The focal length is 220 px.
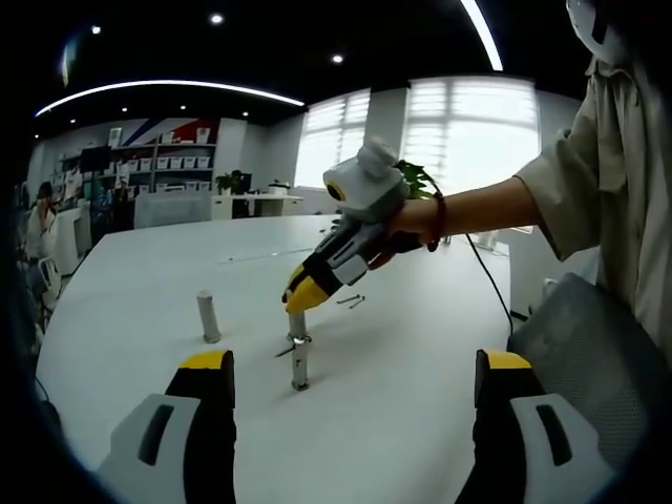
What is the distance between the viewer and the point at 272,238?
736 millimetres

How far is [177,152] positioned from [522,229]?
6.196 metres

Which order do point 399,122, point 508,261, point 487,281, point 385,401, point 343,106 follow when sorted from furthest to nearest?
point 343,106 → point 399,122 → point 508,261 → point 487,281 → point 385,401

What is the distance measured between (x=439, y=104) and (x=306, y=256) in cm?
275.8

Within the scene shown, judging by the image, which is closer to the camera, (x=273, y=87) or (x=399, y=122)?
(x=399, y=122)

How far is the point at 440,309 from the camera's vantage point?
39.7 cm

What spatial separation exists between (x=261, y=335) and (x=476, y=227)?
29.7cm

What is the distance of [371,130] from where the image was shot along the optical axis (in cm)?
286.3

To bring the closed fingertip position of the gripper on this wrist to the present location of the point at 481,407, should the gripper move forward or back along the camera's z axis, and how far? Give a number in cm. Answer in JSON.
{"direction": "back", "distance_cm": 5.2}

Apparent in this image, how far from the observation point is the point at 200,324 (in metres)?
0.247

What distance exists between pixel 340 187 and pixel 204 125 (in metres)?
5.784

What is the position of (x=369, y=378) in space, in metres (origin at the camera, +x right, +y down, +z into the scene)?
(0.021, 0.135, 0.218)

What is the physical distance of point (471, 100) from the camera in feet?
6.107

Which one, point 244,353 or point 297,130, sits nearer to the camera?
point 244,353

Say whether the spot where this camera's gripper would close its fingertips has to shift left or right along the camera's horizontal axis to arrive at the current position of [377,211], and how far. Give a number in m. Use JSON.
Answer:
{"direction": "right", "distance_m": 0.023}

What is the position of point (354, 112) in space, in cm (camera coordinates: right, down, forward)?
(6.6, -234.6, 310.3)

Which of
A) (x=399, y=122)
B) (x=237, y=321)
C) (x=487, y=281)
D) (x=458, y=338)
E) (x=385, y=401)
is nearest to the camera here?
(x=385, y=401)

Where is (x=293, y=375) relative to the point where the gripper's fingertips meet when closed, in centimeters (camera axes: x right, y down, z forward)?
(-5.9, 5.7, 7.3)

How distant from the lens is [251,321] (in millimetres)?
285

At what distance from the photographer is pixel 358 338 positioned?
0.289 meters

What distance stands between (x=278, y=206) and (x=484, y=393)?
3.551m

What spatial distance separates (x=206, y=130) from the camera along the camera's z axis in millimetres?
3801

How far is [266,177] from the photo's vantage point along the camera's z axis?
16.690 feet

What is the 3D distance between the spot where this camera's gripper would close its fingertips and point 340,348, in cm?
16.1

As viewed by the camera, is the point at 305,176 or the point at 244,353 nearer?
the point at 244,353

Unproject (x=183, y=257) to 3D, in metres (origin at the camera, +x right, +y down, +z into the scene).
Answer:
(-0.431, 0.005, 0.455)

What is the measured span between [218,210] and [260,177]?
10.523ft
